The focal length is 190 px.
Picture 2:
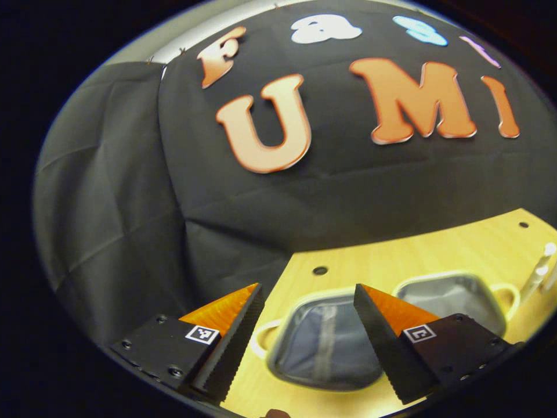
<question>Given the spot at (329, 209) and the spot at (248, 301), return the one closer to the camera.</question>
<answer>The spot at (248, 301)</answer>
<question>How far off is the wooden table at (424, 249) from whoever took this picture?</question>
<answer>489 millimeters</answer>
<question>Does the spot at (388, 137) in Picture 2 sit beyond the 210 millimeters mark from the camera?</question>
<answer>Yes</answer>
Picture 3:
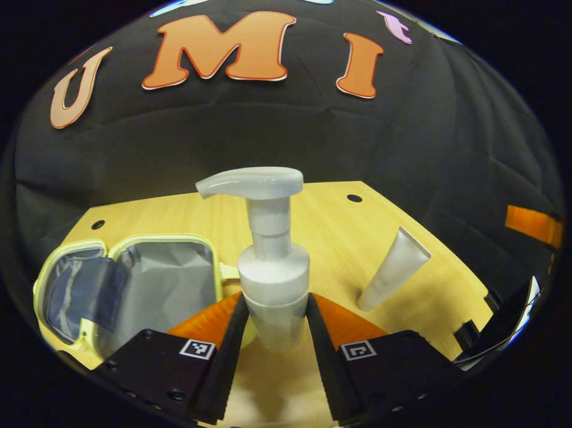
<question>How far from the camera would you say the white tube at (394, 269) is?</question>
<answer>206 millimeters</answer>
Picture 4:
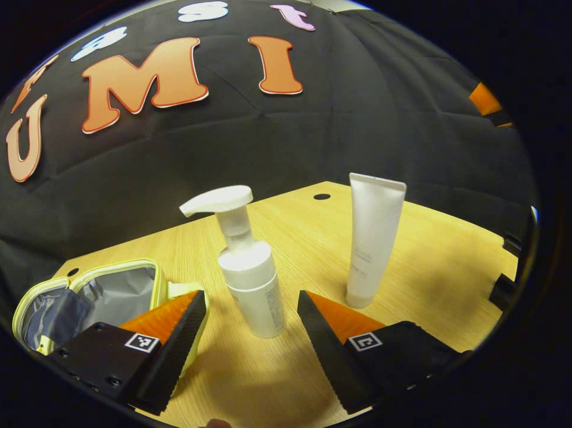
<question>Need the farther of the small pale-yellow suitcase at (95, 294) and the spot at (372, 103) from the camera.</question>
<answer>The spot at (372, 103)</answer>
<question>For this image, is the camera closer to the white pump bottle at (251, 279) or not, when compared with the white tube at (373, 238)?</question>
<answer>Yes</answer>
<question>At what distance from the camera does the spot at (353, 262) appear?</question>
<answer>184 millimeters</answer>
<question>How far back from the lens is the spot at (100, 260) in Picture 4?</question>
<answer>368 millimeters</answer>
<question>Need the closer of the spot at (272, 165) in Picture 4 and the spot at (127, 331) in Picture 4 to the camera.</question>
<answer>The spot at (127, 331) in Picture 4</answer>
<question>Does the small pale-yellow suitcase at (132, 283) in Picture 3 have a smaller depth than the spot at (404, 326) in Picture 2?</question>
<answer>No</answer>
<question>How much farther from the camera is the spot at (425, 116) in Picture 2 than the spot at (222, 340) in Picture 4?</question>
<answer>192 millimeters</answer>
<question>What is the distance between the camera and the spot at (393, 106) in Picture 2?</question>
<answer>390 millimeters</answer>
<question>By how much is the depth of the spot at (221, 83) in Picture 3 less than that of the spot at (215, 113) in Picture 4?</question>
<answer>94 millimeters</answer>
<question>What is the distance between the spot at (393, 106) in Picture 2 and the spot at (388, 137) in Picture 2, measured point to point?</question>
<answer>116 millimeters</answer>
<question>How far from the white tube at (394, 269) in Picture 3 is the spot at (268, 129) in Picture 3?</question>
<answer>518 millimeters</answer>
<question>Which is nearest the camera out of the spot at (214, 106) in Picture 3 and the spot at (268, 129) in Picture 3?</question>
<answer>The spot at (214, 106) in Picture 3</answer>
